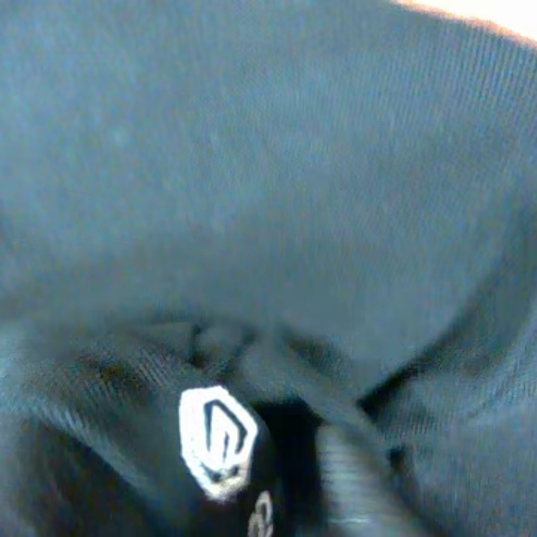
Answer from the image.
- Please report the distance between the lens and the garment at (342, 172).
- 5 inches
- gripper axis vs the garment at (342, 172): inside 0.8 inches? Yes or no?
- no
